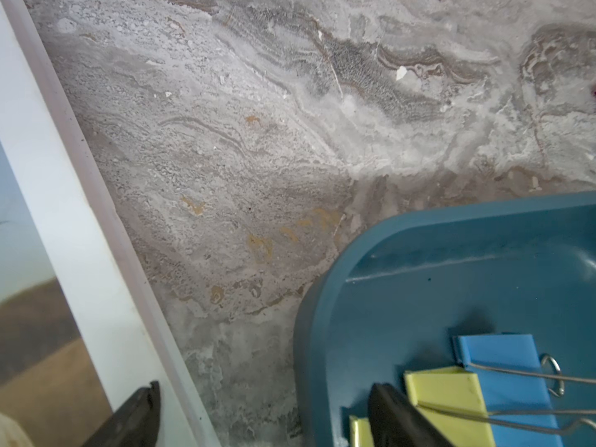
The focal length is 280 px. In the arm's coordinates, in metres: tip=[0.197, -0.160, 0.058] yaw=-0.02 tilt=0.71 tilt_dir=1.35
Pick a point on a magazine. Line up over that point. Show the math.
Magazine: pixel (2, 240)
Going straight down, the gripper lands at: (251, 358)
Offset right in the picture ~ -0.092 m
Offset up in the picture ~ 0.046 m
Picture right, in the arm's axes = (cos(yaw), sin(yaw)) = (cos(-0.02), sin(-0.02)) = (1.000, -0.020)
Picture up, in the arm's axes = (-sin(yaw), cos(yaw)) = (0.020, 1.000)
Move = offset right * picture right + offset up * picture up = -0.092 * (1.000, -0.020) + 0.046 * (0.020, 1.000) = (-0.091, 0.048) m
Target = tip + move = (0.197, -0.160) + (-0.091, 0.048) = (0.106, -0.112) m
Length of the move = sqrt((-0.091)**2 + 0.048**2) = 0.103 m
Lined up before the move (within 0.02 m)? 0.103 >= 0.02, so no
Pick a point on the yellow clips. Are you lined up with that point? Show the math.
Yellow clips: pixel (447, 396)
Going straight down, the gripper lands at: (251, 358)
Offset right in the picture ~ 0.091 m
Offset up in the picture ~ -0.016 m
Picture right, in the arm's axes = (cos(yaw), sin(yaw)) = (cos(-0.02), sin(-0.02)) = (1.000, -0.020)
Picture up, in the arm's axes = (-sin(yaw), cos(yaw)) = (0.020, 1.000)
Move = offset right * picture right + offset up * picture up = 0.091 * (1.000, -0.020) + (-0.016) * (0.020, 1.000) = (0.091, -0.018) m
Target = tip + move = (0.197, -0.160) + (0.091, -0.018) = (0.288, -0.178) m
Length of the move = sqrt(0.091**2 + (-0.018)**2) = 0.093 m
Lined up (within 0.02 m)? 0.093 >= 0.02, so no
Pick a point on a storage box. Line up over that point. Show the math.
Storage box: pixel (413, 258)
Going straight down, the gripper lands at: (251, 358)
Offset right in the picture ~ 0.091 m
Offset up in the picture ~ 0.048 m
Picture right, in the arm's axes = (cos(yaw), sin(yaw)) = (cos(-0.02), sin(-0.02)) = (1.000, -0.020)
Picture up, in the arm's axes = (-sin(yaw), cos(yaw)) = (0.020, 1.000)
Move = offset right * picture right + offset up * picture up = 0.091 * (1.000, -0.020) + 0.048 * (0.020, 1.000) = (0.092, 0.046) m
Target = tip + move = (0.197, -0.160) + (0.092, 0.046) = (0.289, -0.114) m
Length of the move = sqrt(0.092**2 + 0.046**2) = 0.103 m
Lined up before the move (within 0.02 m)? 0.103 >= 0.02, so no
